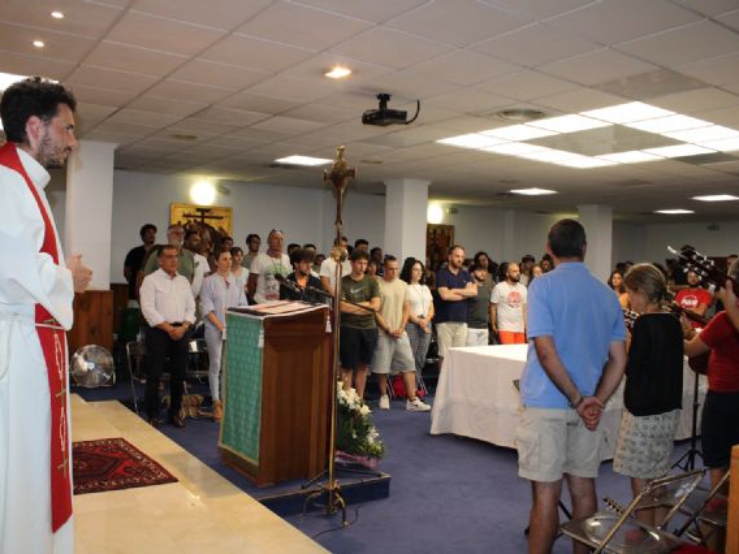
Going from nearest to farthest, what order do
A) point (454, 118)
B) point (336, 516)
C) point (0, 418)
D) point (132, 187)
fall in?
1. point (0, 418)
2. point (336, 516)
3. point (454, 118)
4. point (132, 187)

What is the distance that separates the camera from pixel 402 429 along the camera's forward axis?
6.21m

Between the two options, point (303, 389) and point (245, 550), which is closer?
point (245, 550)

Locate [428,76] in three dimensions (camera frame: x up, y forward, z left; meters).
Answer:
(1.56, 5.55, -0.46)

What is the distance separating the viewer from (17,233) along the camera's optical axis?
1776 mm

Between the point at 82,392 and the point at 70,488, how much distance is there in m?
5.84

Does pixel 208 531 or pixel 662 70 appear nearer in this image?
pixel 208 531

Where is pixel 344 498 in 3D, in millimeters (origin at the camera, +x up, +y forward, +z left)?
(-1303, 4177, 149)

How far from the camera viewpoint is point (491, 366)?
5.51m

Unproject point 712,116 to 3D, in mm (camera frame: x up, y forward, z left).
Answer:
(1462, 6549, -3117)

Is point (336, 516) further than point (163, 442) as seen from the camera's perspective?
No

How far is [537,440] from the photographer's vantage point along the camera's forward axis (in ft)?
9.72

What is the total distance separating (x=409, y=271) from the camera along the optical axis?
25.6ft

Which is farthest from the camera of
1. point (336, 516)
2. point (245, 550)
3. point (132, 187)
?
point (132, 187)

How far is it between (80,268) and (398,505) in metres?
2.80

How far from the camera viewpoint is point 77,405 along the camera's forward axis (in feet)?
18.6

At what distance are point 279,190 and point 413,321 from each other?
6.62 m

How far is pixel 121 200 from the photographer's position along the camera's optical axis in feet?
39.0

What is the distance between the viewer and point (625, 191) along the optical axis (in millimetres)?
12398

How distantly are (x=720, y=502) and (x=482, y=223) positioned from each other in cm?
1413

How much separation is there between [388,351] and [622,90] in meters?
3.20

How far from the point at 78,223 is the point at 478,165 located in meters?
5.36

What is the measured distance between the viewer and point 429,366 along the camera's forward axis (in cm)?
926
